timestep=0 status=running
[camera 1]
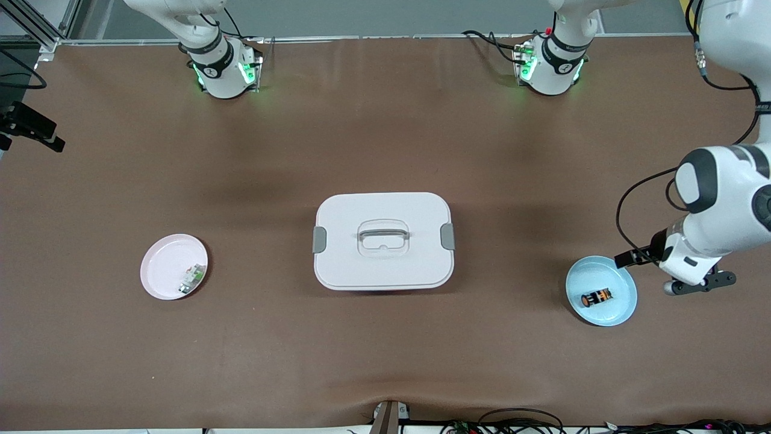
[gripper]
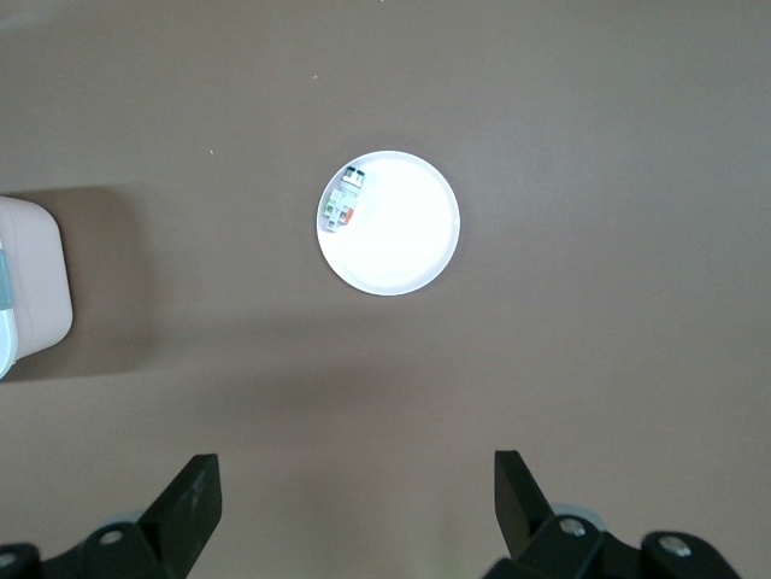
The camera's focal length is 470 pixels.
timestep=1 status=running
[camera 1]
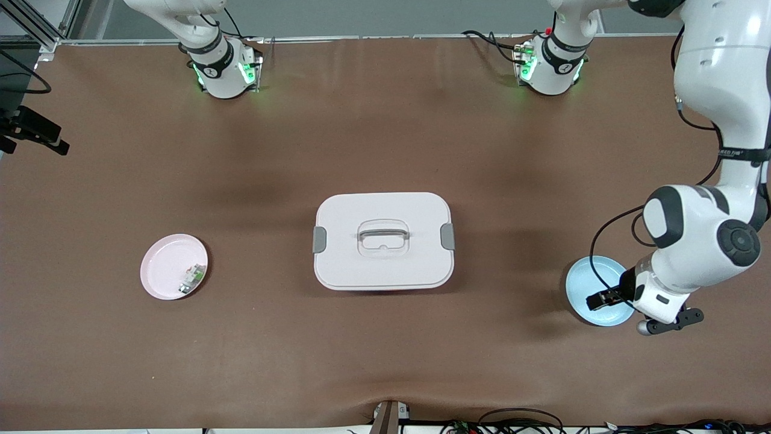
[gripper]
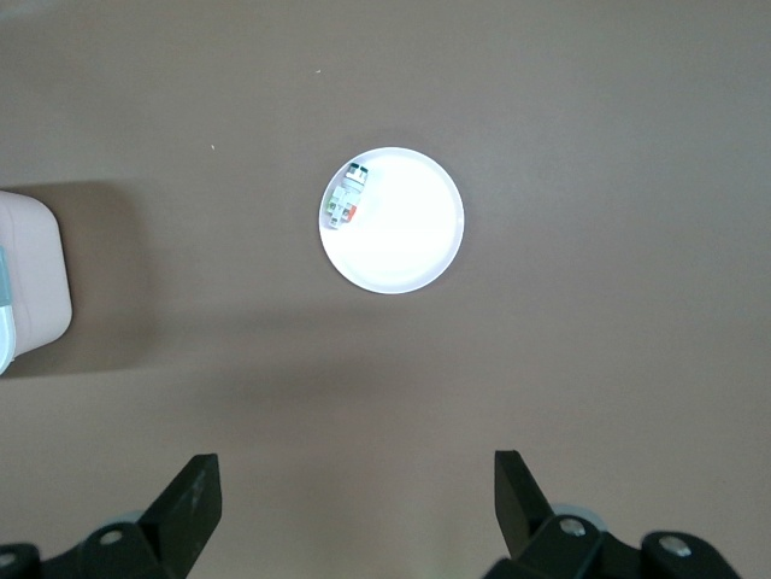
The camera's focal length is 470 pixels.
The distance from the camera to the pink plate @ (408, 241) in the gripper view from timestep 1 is 24.0 inches.
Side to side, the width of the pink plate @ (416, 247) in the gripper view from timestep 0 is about 7.3 inches.
